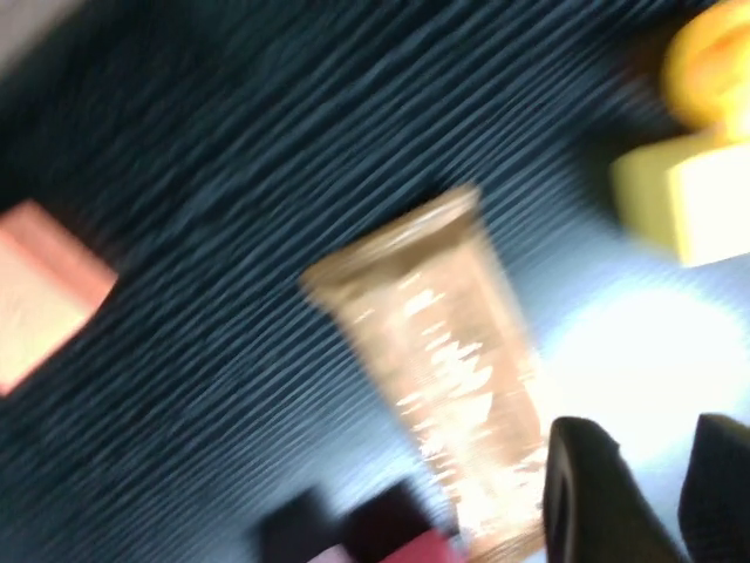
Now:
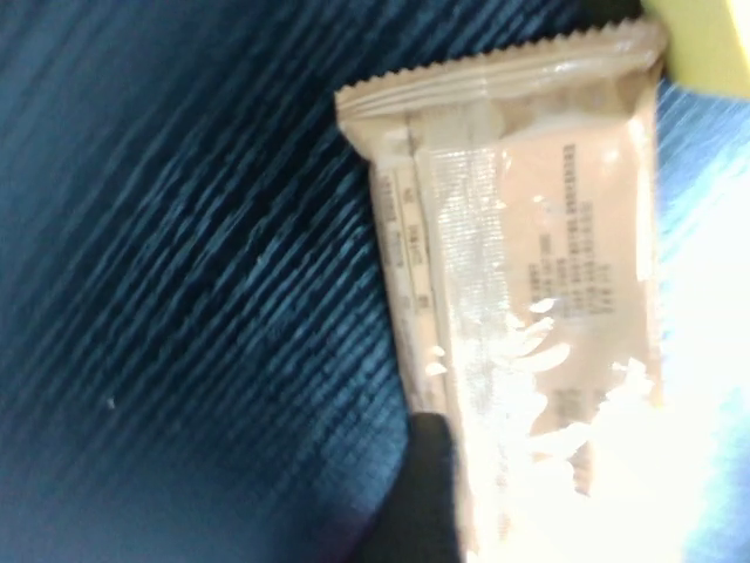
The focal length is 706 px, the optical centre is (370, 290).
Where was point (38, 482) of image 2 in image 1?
[151, 413]
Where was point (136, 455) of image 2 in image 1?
[230, 406]
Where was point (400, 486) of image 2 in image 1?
on the gripper
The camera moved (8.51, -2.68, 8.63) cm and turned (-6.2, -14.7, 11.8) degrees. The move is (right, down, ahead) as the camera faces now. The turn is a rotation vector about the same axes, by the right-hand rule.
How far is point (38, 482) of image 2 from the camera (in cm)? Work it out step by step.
Same point in image 1: (151, 413)
Lens distortion: small
Corrected for the turn = (151, 413) rotated by (6.2, 14.7, -11.8) degrees = (360, 354)
Parallax in x = 360 - 38 = 322 px
Pixels from centre = 360 - 370 = -10 px
Depth = (focal length * move right - pixels from centre * move ahead) / parallax = (706 * 8.51 - (-10) * 8.63) / 322 = (6008.06 - (-86.3)) / 322 = 6094.36 / 322 = 18.9 cm
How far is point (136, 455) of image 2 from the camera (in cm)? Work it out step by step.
Same point in image 1: (230, 406)
Lens distortion: small
Corrected for the turn = (230, 406) rotated by (6.2, 14.7, -11.8) degrees = (431, 335)
Parallax in x = 431 - 136 = 295 px
Pixels from centre = 431 - 370 = 61 px
Depth = (focal length * move right - pixels from centre * move ahead) / parallax = (706 * 8.51 - 61 * 8.63) / 295 = (6008.06 - 526.43) / 295 = 5481.63 / 295 = 18.6 cm
